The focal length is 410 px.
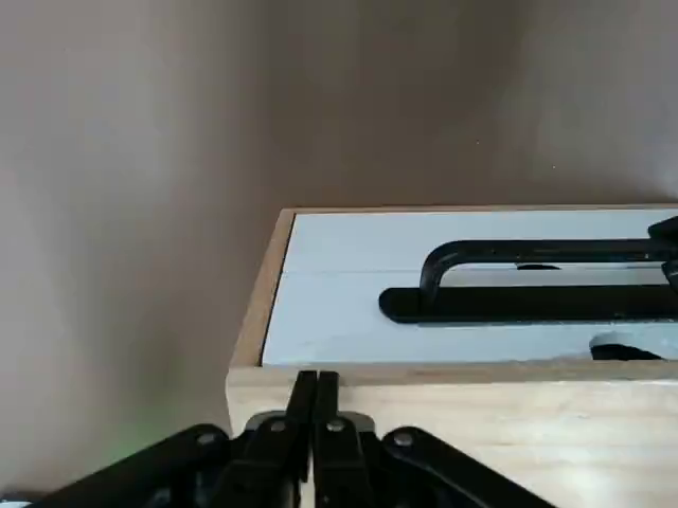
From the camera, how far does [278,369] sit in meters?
0.168

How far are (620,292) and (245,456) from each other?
19.3 cm

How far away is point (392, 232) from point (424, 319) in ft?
0.343

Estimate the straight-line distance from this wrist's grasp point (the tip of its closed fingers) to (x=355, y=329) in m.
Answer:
0.043

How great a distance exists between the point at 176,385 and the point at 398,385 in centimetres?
34.1

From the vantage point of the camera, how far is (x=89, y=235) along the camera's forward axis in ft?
1.154

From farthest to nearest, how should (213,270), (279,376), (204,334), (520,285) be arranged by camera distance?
1. (204,334)
2. (213,270)
3. (520,285)
4. (279,376)

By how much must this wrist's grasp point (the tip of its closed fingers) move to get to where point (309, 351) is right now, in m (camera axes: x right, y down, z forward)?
(-0.005, -0.011, 0.022)

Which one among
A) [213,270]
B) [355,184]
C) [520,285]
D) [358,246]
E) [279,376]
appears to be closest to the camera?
[279,376]

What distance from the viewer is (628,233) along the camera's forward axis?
0.885 ft

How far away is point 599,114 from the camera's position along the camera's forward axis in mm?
310

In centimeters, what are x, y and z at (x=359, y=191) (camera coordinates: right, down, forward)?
(1.5, -5.6, 33.6)

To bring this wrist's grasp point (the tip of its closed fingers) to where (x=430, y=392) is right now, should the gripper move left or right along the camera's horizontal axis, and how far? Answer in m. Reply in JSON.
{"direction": "right", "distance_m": 0.043}

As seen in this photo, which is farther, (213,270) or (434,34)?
(213,270)

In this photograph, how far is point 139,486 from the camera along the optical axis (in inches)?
3.41

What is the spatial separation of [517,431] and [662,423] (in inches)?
2.34

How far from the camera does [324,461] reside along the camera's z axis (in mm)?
91

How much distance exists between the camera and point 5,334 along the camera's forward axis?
15.65 inches

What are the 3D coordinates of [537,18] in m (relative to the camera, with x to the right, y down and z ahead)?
(0.136, -0.167, 0.281)

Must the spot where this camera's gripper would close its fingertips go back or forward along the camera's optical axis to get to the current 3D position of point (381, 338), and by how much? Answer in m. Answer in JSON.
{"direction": "forward", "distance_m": 0.031}

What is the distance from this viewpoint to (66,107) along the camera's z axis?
306mm

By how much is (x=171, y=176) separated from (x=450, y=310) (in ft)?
0.818

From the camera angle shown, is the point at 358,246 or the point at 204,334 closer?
the point at 358,246

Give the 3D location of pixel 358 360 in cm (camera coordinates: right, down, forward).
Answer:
(0.7, 4.2, 17.4)

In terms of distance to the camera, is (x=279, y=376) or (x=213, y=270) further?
(x=213, y=270)

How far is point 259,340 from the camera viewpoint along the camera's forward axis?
186 mm

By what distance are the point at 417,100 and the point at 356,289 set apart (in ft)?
0.545
